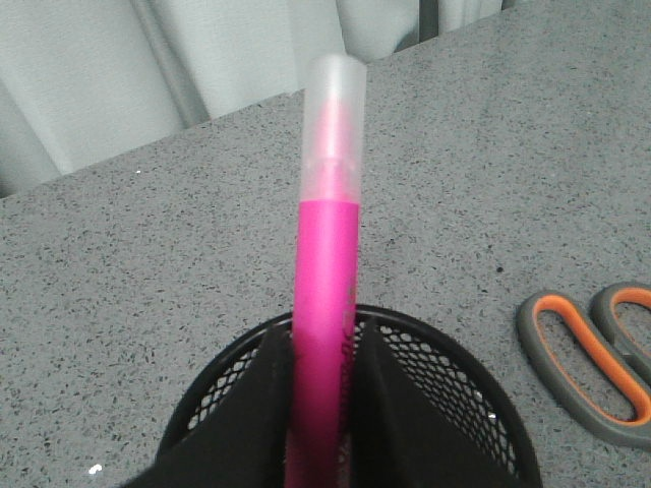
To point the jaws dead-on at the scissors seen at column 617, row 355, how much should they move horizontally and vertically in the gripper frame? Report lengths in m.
right: 0.128; down: 0.059
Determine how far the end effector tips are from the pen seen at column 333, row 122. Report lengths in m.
0.055
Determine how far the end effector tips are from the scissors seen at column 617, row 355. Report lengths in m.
0.166
